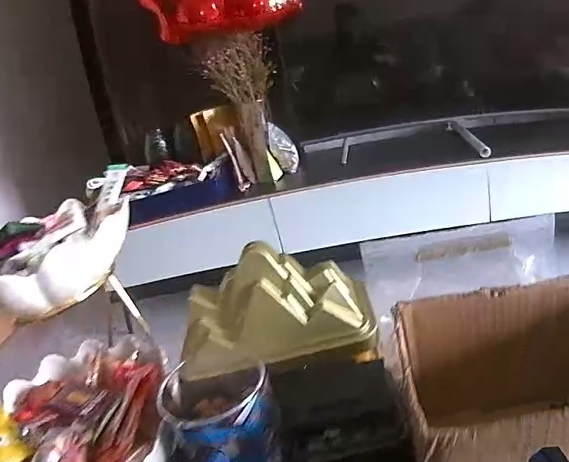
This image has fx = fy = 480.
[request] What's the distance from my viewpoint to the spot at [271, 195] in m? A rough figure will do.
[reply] 1.4 meters
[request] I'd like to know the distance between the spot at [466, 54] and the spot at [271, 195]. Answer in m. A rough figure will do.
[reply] 0.8 meters
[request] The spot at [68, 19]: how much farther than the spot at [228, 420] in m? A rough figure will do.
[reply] 2.9 meters
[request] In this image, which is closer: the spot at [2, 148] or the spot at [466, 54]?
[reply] the spot at [466, 54]
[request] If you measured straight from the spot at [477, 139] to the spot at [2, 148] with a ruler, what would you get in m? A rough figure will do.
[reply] 2.5 meters
